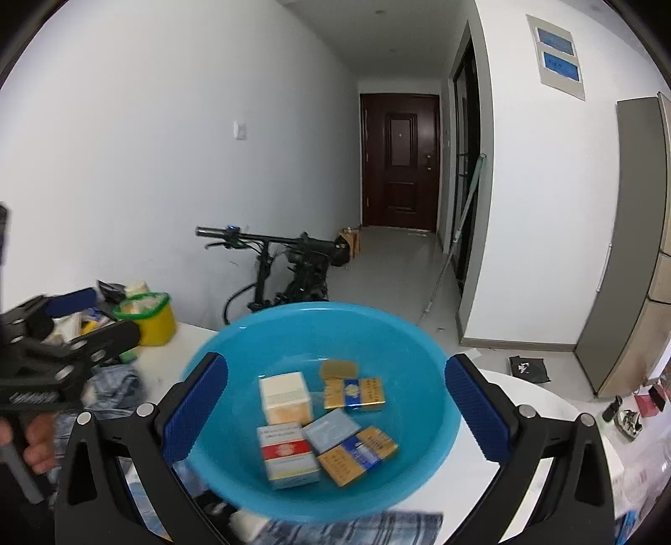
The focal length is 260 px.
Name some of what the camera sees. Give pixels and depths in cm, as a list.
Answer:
- boxes [285, 394]: 30.3 cm

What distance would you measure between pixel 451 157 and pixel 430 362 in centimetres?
300.6

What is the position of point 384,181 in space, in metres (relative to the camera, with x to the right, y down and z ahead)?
(0.780, -1.526, 3.731)

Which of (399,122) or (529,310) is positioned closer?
(529,310)

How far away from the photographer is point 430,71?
8.334 feet

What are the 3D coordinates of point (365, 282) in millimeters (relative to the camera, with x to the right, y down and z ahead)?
(294, 24, 2416)

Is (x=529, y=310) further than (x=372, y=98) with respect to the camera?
No

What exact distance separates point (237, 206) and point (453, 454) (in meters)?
1.315

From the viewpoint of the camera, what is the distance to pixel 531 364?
1160 mm

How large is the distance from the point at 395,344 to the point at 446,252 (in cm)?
304.0

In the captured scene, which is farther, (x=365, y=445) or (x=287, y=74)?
(x=287, y=74)

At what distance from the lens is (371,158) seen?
11.961ft

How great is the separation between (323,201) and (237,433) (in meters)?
2.307

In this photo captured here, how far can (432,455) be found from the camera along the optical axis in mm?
184

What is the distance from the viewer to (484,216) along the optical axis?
1230mm

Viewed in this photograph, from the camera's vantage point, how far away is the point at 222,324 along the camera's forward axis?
3.951ft

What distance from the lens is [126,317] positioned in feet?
1.341

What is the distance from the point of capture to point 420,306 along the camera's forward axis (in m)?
2.006
